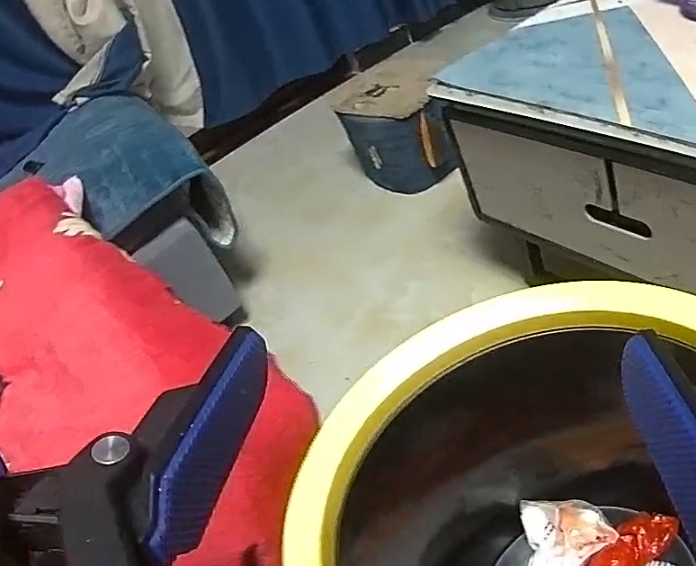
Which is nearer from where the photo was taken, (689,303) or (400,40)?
(689,303)

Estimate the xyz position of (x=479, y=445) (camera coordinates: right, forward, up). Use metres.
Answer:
(0.086, 0.361, -0.114)

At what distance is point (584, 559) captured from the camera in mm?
374

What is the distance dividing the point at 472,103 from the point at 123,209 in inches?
26.53

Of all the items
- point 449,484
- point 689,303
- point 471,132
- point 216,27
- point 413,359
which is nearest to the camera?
point 689,303

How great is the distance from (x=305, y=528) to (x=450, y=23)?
232.1 centimetres

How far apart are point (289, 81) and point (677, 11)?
5.023 feet

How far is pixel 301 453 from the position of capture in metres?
0.288

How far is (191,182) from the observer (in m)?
1.103

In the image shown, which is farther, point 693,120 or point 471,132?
point 471,132

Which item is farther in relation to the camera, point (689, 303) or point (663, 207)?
point (663, 207)

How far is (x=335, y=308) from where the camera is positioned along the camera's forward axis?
1.169 m

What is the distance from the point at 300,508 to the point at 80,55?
1661 mm

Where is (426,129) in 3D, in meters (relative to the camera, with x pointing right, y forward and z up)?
(0.181, 1.248, 0.360)

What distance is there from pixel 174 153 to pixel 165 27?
0.861 meters

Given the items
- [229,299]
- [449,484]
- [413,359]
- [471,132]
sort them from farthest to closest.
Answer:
[229,299] > [471,132] > [449,484] > [413,359]

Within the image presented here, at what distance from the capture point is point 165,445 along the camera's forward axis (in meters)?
0.092

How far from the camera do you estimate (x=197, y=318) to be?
0.352 meters

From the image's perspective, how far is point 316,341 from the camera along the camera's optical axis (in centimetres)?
112.3

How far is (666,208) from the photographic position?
0.551m

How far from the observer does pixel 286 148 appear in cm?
184.0

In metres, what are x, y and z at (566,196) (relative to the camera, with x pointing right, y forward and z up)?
(0.294, 0.699, 0.113)

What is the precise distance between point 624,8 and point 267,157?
4.322ft
